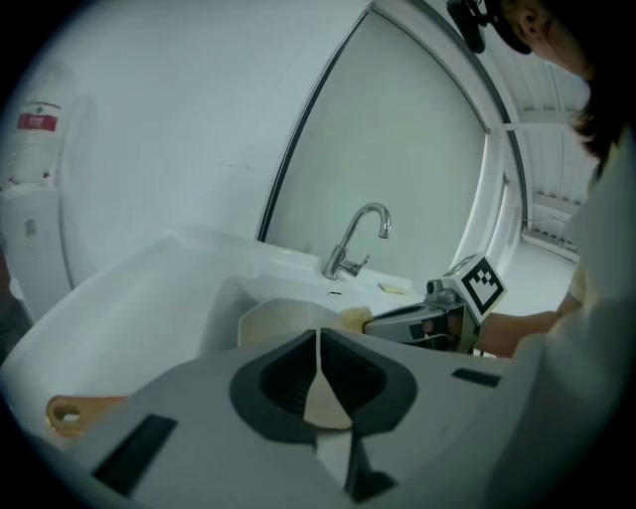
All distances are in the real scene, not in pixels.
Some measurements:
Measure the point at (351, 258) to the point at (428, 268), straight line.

65.9 centimeters

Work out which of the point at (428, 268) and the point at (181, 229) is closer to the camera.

The point at (181, 229)

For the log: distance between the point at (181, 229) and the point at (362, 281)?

60.8 centimeters

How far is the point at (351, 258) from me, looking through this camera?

71.2 centimeters

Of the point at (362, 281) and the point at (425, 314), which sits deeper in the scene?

The point at (362, 281)

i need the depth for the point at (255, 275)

35.1 centimeters

